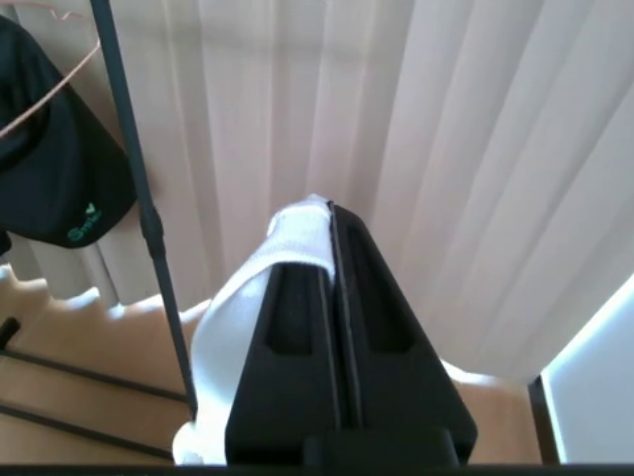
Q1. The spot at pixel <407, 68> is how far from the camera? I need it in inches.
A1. 30.2 inches from the camera.

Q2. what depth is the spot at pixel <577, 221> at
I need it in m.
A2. Maybe 0.918 meters.

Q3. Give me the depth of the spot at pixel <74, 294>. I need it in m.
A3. Roughly 1.464 meters from the viewpoint.

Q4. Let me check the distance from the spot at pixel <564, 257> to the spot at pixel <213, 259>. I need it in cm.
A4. About 89.8 centimeters apart.

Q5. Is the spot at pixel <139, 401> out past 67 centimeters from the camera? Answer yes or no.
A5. yes

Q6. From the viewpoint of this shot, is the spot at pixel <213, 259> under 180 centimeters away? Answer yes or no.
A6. yes

